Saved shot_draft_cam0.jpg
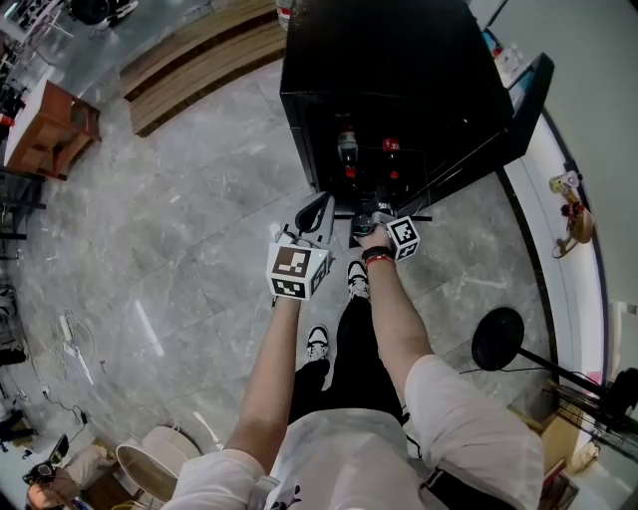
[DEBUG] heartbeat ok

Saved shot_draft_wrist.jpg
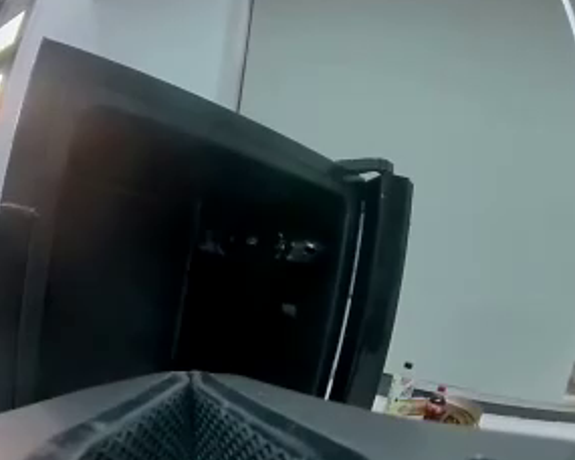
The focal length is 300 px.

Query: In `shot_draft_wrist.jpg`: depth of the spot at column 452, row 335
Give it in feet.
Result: About 4.6 ft
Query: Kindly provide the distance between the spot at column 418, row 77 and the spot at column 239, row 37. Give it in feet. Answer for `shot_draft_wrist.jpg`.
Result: About 3.5 ft
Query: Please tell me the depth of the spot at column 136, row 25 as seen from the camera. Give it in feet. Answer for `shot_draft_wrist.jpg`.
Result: About 5.7 ft
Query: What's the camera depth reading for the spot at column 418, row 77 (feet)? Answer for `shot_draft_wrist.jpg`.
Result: About 5.0 ft
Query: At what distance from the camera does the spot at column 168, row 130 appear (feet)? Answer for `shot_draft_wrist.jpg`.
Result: About 0.7 ft
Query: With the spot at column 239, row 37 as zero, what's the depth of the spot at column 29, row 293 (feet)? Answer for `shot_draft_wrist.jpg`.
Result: About -5.1 ft
